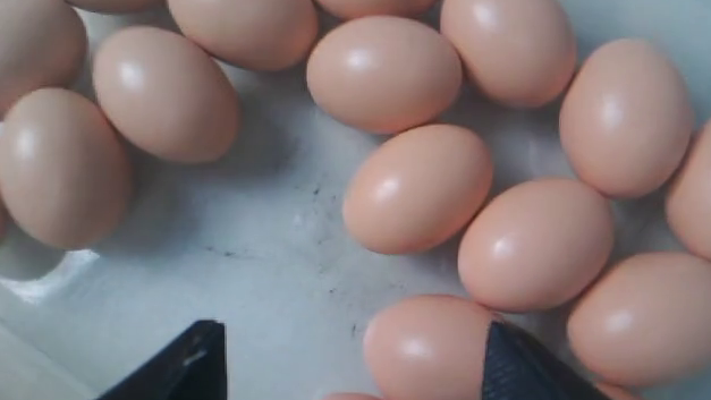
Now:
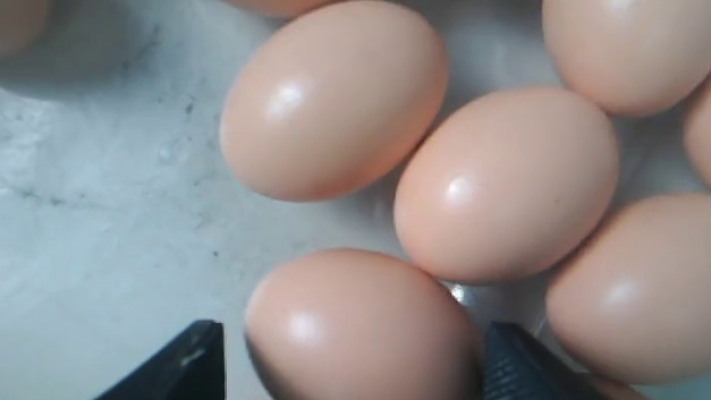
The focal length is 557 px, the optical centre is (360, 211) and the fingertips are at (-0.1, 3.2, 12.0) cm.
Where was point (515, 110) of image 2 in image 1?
[538, 195]
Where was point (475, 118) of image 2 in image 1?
[512, 199]
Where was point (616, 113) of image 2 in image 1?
[610, 196]
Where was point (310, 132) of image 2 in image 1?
[402, 208]
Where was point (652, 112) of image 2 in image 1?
[638, 195]
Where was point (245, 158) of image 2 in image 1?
[360, 224]
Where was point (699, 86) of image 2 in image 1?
[671, 177]
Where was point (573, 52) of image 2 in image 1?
[579, 156]
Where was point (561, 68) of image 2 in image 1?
[573, 165]
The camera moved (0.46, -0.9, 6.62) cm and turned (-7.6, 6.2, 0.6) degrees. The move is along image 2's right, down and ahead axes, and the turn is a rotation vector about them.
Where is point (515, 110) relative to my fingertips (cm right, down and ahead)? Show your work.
Match in image 1: (538, 195)
Lens distortion: small
With the camera's turn undone = (538, 195) rotated by (7.6, -6.2, -0.6) degrees = (475, 120)
Disparity in x = 475 − 515 = -40 px
Pixels from centre = 475 − 360 = 115 px
Depth = (focal length × move right − pixels from centre × move ahead) / disparity = (557 × 0.46 − 115 × 6.62) / (-40) = (256.22 − 761.3) / (-40) = -505.08 / (-40) = 12.6 cm
Right of the camera = (x − centre x) × depth / focal length = (515 − 360) × 12.6 / 557 = 3.5 cm
Down from the camera = (y − centre y) × depth / focal length = (110 − 211) × 12.6 / 557 = -2.3 cm
From the fingertips = (right, down, depth) − fingertips = (3.5, -2.3, 12.6) − (-0.1, 3.2, 12.0) = (3.6, -5.5, 0.6) cm
Would the fingertips close on that exact spot? no
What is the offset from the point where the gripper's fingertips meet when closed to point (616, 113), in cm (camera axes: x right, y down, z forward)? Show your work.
Match in image 1: (610, 196)
Lens distortion: small
With the camera's turn undone = (610, 196) rotated by (7.6, -6.2, -0.6) degrees = (543, 121)
Disparity in x = 543 − 616 = -73 px
Pixels from centre = 543 − 360 = 183 px
Depth = (focal length × move right − pixels from centre × move ahead) / disparity = (557 × 0.46 − 183 × 6.62) / (-73) = (256.22 − 1211.46) / (-73) = -955.24 / (-73) = 13.1 cm
Right of the camera = (x − centre x) × depth / focal length = (616 − 360) × 13.1 / 557 = 6.0 cm
Down from the camera = (y − centre y) × depth / focal length = (113 − 211) × 13.1 / 557 = -2.3 cm
From the fingertips = (right, down, depth) − fingertips = (6.0, -2.3, 13.1) − (-0.1, 3.2, 12.0) = (6.1, -5.5, 1.1) cm
Would the fingertips close on that exact spot? no
